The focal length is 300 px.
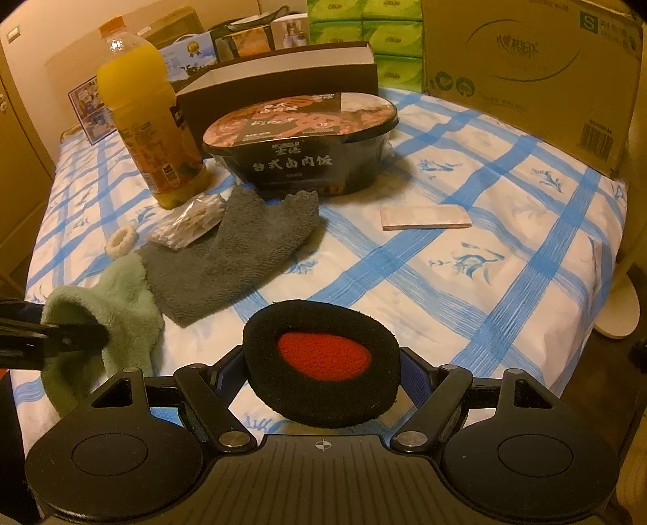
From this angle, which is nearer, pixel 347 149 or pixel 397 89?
pixel 347 149

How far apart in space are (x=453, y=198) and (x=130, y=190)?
0.483 metres

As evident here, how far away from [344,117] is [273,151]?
0.078m

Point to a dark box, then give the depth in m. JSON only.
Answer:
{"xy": [280, 77], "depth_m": 0.321}

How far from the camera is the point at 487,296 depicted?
0.217 meters

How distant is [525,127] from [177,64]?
3.247 ft

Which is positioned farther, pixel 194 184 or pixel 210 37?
pixel 210 37

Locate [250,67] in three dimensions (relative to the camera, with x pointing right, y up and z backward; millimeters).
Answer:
(-151, 439, -501)

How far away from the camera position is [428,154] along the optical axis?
0.357 metres

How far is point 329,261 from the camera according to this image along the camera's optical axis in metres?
0.265

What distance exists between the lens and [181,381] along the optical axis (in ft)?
0.291

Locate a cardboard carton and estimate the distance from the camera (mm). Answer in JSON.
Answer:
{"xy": [534, 69], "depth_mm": 294}

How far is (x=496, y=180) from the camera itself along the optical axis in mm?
308

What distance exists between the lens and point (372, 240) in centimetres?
27.4

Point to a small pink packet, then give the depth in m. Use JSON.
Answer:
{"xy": [425, 219], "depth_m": 0.278}

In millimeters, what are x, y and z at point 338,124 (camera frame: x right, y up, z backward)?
(14, 145, -257)

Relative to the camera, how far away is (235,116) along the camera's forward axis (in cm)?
31.2

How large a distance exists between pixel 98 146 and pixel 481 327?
104.3 cm

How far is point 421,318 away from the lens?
217 mm
